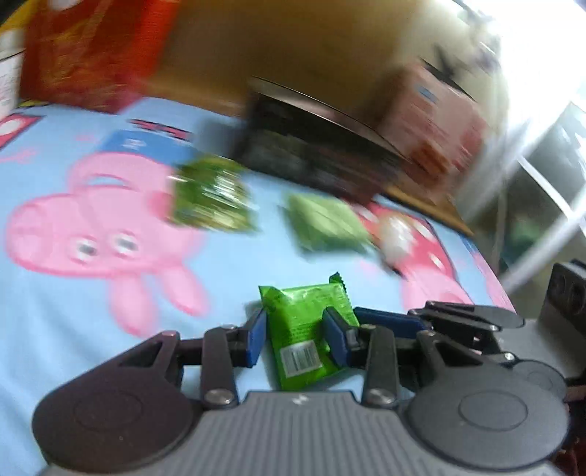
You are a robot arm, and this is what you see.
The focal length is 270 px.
Range to pixel (215,224)? Spell it out.
eight inches
Range to pixel (267,145)? Spell it out.
ten inches
Range to pixel (369,102)? Spell it out.
eighteen inches
Range to pixel (253,141)? Spell it out.
ten inches
Range to pixel (110,80)? Spell it out.
eight inches
Range to pixel (291,200)? Spell it out.
ten inches
How far back from the lens is pixel (308,48)? Spell it out.
fourteen inches
